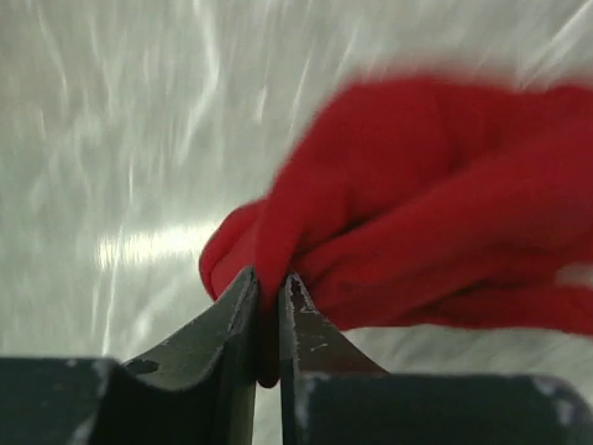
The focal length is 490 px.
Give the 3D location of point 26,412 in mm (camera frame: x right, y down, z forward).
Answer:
(-18, 12, 31)

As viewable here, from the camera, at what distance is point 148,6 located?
0.381m

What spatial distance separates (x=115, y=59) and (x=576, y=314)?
1.244ft

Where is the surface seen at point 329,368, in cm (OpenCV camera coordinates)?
(0.5, 2.3, 7.7)

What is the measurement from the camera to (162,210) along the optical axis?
36.6 centimetres

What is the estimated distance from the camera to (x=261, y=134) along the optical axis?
1.194ft

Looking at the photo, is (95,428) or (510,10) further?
(510,10)

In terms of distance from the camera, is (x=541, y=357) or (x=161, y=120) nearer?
(x=541, y=357)

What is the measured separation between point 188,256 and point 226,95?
0.125m

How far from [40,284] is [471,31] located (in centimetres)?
37.9

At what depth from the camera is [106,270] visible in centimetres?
36.6

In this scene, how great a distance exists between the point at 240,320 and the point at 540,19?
35.9cm

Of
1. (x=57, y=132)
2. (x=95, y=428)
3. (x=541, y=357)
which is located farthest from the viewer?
(x=57, y=132)

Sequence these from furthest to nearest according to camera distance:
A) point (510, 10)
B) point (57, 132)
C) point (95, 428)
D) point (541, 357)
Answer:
point (57, 132) > point (510, 10) > point (541, 357) > point (95, 428)

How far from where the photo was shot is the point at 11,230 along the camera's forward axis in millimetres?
375

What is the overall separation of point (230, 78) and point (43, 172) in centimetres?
16.5

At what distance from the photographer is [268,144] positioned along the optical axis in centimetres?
36.3

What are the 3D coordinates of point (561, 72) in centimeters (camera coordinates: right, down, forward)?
(19.1, -10.8, 34.9)

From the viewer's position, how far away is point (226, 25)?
0.374 metres

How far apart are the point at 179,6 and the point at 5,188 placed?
20.0cm

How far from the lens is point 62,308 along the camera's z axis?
36.6 cm

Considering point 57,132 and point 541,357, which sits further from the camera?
point 57,132

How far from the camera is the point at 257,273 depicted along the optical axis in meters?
0.138
